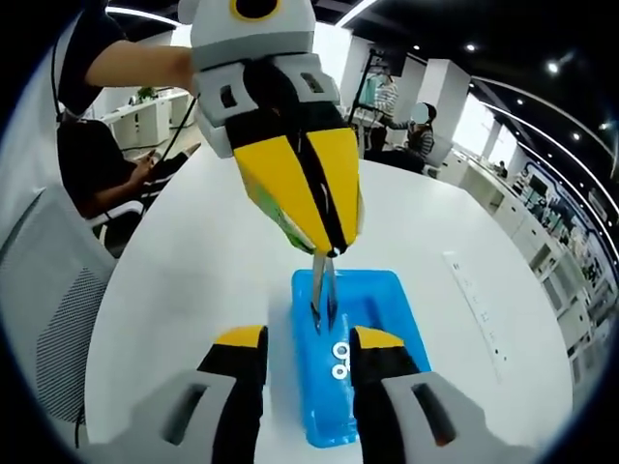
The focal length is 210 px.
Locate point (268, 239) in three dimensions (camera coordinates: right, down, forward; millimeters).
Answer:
(-62, 5, 297)

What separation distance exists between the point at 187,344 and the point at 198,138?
10.831 ft

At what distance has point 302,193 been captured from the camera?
67 mm

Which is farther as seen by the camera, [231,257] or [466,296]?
[466,296]

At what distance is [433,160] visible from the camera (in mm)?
1724

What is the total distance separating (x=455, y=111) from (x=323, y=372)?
4774mm

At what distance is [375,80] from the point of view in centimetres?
130.6

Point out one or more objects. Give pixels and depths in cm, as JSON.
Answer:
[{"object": "container", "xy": [381, 301], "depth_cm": 23.2}]

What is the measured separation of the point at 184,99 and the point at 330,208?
4.216 meters

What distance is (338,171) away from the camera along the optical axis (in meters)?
0.072

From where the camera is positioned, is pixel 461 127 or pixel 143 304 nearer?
pixel 143 304

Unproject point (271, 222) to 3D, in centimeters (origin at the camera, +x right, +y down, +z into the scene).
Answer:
(-6.3, -2.2, 32.5)

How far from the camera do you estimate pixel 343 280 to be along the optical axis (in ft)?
0.710

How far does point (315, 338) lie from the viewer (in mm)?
198

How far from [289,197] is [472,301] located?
1.296 feet

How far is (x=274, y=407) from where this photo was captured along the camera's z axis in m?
0.137

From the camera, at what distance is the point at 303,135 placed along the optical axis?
76 mm

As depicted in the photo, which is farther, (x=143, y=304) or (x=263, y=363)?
(x=143, y=304)
